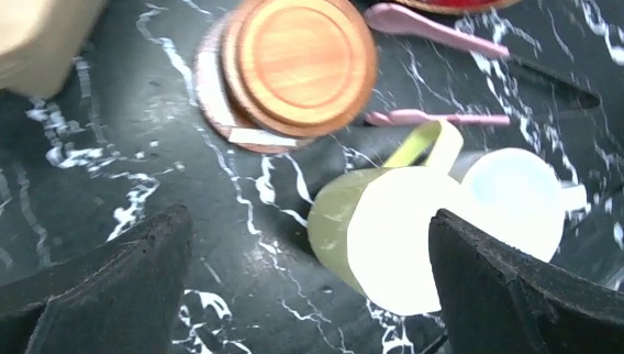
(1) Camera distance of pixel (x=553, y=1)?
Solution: about 43.1 cm
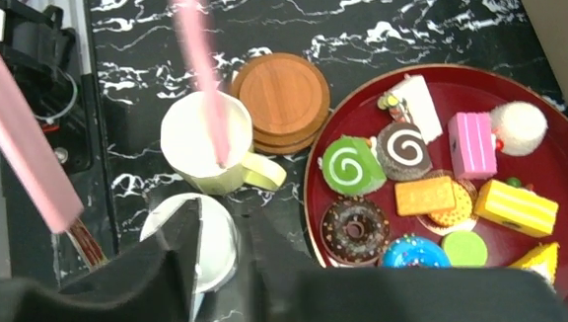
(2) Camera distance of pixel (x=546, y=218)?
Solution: about 43.8 cm
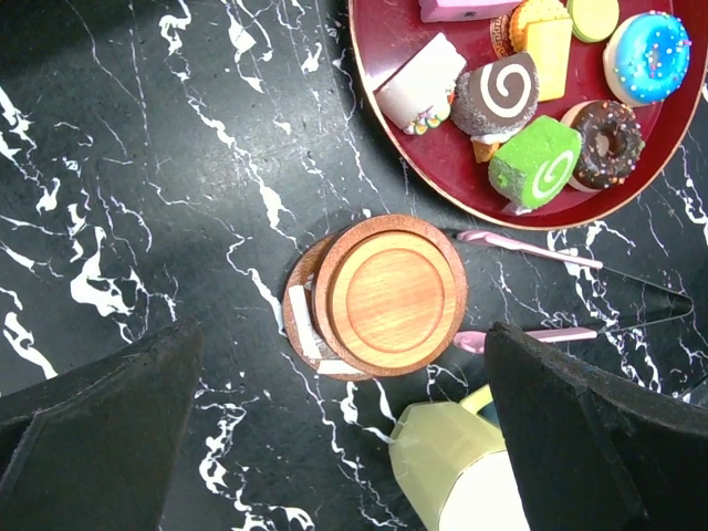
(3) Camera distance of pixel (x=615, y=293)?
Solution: about 41.7 cm
